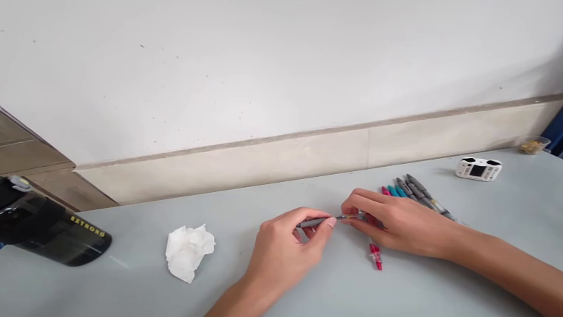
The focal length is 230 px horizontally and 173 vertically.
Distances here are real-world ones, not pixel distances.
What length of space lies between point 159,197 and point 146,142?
20.8 centimetres

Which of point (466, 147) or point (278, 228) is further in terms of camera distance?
point (466, 147)

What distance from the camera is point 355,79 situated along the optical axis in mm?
354

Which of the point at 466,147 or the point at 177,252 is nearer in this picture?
the point at 177,252

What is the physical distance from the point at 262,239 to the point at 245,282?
0.198ft

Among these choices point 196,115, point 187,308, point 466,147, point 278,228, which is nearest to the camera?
point 278,228

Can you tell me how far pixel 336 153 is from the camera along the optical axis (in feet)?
1.49

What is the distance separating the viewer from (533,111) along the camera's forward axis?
15.73 inches

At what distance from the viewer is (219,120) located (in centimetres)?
40.8

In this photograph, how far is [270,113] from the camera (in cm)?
39.9

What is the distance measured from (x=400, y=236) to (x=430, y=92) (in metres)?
0.30

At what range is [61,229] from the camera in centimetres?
36.1

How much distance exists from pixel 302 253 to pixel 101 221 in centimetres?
43.7

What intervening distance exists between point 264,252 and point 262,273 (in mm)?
28

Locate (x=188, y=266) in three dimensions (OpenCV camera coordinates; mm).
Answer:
(-133, 206, 335)

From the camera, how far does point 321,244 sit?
0.28 metres

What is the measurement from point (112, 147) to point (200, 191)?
0.22 metres

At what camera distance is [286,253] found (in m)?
0.27

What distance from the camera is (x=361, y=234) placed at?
0.34 meters

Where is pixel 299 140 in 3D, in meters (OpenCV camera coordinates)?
(0.035, -0.045, 0.432)

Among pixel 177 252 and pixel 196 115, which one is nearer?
pixel 177 252

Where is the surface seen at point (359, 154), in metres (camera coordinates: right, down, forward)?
(0.156, -0.012, 0.460)

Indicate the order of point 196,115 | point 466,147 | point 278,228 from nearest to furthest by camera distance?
point 278,228
point 196,115
point 466,147
